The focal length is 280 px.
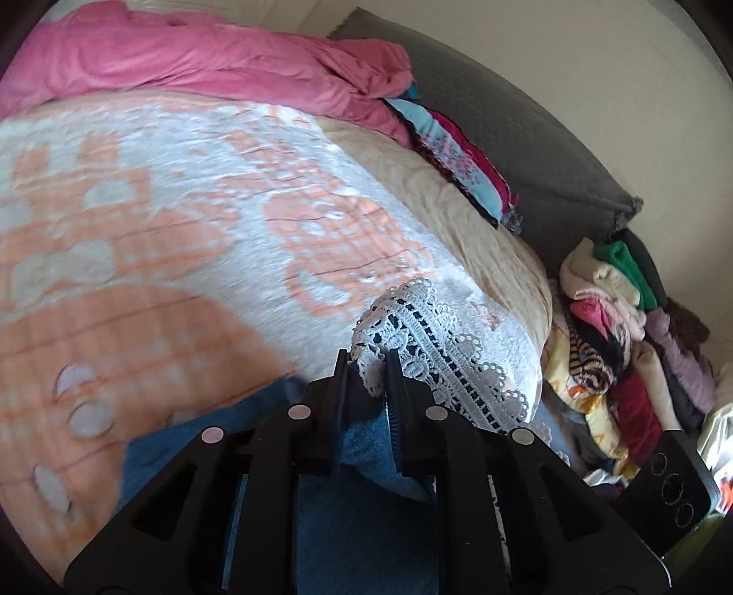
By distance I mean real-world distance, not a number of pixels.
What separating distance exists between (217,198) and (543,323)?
671mm

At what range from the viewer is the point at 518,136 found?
105.8 centimetres

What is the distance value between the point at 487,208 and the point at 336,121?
0.569 metres

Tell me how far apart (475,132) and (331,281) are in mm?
1299

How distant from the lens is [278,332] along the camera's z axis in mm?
208

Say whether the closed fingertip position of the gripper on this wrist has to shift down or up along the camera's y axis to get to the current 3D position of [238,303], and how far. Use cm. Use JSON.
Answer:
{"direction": "up", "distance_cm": 2.6}

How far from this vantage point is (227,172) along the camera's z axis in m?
0.288

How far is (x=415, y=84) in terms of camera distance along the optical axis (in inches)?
48.23

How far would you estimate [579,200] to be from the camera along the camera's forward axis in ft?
3.229

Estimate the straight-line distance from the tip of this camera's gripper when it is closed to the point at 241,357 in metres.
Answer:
0.099

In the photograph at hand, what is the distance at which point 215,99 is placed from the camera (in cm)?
40.8

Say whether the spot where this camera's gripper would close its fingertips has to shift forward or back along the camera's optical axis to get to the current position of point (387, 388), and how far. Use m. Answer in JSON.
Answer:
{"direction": "back", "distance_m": 0.037}

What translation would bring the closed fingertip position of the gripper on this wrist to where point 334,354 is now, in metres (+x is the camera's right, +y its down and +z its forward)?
(-0.025, 0.016, 0.092)

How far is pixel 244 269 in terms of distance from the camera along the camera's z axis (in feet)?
0.732

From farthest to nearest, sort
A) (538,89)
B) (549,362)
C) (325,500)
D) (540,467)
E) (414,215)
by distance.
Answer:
(538,89) > (549,362) > (414,215) > (325,500) > (540,467)

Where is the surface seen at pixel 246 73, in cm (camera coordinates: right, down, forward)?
(-27.1, -49.5, 45.4)

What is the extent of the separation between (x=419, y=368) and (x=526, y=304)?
0.544 m

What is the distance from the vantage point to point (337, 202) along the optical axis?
370mm

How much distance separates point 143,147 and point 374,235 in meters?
0.329

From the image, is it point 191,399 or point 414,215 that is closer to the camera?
point 191,399

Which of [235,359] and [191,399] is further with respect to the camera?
[235,359]

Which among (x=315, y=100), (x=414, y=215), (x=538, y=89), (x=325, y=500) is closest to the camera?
(x=325, y=500)

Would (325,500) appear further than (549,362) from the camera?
No

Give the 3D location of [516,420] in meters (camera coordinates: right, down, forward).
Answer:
(0.065, 0.056, 0.100)

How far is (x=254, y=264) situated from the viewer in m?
0.233

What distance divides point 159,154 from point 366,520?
408 mm

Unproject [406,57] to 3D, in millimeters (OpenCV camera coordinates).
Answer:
(172, -1013, 898)
